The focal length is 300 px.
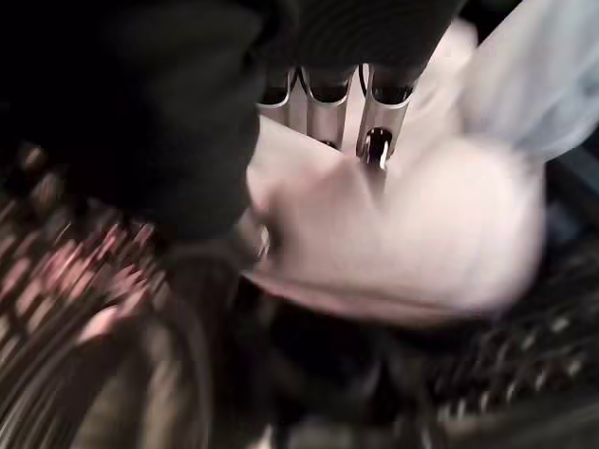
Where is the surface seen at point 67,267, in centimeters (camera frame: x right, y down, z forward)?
(-10.7, 2.0, 13.3)

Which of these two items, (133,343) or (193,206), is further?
(133,343)

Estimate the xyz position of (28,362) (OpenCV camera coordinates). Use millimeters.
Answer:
(-110, 56, 113)

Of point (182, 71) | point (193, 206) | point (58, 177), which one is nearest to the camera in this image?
point (182, 71)

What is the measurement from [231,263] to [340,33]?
2.76 inches

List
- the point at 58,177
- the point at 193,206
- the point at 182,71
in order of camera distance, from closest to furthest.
1. the point at 182,71
2. the point at 193,206
3. the point at 58,177

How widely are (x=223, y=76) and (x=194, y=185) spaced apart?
0.083 feet

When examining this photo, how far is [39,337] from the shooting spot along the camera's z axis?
11.9cm

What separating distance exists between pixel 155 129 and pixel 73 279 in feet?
0.393

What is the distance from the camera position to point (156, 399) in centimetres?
13.1

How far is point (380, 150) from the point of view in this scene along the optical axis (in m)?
0.117

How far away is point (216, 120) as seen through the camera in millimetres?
57

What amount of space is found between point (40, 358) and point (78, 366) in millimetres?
15

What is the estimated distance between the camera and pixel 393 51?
7.1cm

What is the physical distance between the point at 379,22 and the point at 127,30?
49 millimetres

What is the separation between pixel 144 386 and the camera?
131 mm

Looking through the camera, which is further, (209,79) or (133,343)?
(133,343)

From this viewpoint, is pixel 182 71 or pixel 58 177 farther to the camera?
pixel 58 177

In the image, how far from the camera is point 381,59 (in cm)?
7.4

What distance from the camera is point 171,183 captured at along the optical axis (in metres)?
0.066

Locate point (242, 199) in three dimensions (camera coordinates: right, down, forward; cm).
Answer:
(-1.6, -0.7, 8.3)

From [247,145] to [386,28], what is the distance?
0.125ft

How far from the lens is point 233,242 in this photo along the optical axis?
9.2 cm
